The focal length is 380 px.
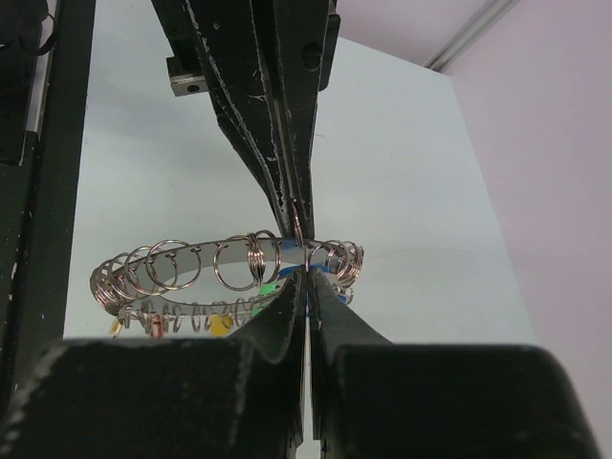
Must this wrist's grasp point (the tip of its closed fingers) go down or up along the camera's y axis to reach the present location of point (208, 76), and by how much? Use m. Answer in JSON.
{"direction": "up", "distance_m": 0.079}

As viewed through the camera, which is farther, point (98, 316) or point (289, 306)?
point (98, 316)

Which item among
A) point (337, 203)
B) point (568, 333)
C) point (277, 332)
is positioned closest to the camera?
point (277, 332)

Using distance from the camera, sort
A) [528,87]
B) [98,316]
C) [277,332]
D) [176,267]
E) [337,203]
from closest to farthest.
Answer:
[277,332] < [176,267] < [98,316] < [337,203] < [528,87]

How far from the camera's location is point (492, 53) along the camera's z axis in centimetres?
74.6

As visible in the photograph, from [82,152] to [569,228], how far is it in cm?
70.5

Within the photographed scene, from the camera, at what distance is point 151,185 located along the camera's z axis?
0.43 metres

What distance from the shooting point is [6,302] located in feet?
1.07

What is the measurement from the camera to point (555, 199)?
0.62 m

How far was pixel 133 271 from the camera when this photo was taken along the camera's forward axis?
0.17 metres

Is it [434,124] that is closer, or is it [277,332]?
[277,332]

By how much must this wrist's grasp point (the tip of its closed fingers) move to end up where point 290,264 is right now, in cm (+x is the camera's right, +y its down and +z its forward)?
(-0.8, -0.2, 2.4)

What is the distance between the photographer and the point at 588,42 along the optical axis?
595 mm

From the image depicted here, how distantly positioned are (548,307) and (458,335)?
18.9 cm

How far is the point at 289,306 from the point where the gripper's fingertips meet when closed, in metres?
0.05

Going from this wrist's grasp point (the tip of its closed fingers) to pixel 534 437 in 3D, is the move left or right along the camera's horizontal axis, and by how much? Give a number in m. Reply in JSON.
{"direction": "right", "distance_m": 0.019}

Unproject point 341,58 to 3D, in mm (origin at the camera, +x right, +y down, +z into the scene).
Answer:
(58, -320, 688)

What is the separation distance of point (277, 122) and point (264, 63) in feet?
0.07

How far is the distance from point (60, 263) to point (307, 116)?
12.90 inches

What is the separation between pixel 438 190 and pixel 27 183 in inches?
23.43

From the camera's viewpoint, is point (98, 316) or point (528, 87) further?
point (528, 87)

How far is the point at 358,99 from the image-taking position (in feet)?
2.17

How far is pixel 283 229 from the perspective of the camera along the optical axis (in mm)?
173

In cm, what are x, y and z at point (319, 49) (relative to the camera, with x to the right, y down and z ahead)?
(0.4, -6.8, 13.8)

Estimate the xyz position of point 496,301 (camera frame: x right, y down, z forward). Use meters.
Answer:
(0.316, 0.118, 0.630)

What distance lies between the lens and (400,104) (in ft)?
2.36

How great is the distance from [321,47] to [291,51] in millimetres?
12
